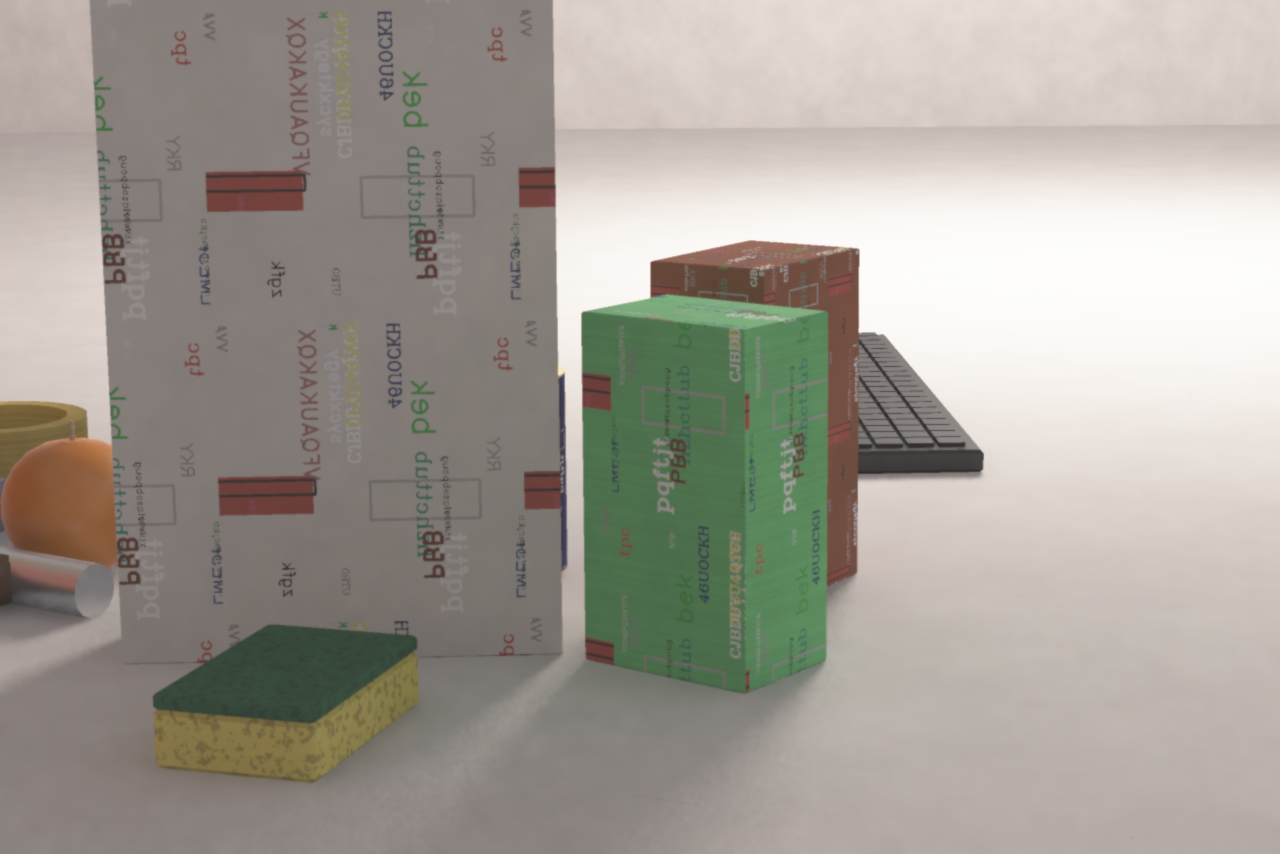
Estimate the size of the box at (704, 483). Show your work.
Actual size ≈ 17.2 cm
Edges: (704, 298), (704, 684)
Size in pixels = 684 - 298 = 386 px
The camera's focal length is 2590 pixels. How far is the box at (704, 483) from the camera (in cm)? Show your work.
Depth = focal length × actual size / size in pixels = 2590 × 17.2 / 386 = 115.4 cm
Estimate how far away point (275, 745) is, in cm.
101.5
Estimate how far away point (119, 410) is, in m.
1.154
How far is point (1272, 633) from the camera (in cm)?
121.2
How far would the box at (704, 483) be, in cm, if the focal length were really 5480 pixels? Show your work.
Depth = focal length × actual size / size in pixels = 5480 × 17.2 / 386 = 244.2 cm
